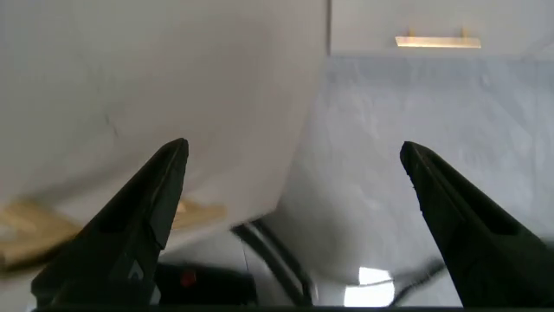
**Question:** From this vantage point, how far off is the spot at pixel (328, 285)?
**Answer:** 0.733 meters

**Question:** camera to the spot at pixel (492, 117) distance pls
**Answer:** 0.701 meters

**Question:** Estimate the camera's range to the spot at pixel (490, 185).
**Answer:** 0.681 meters

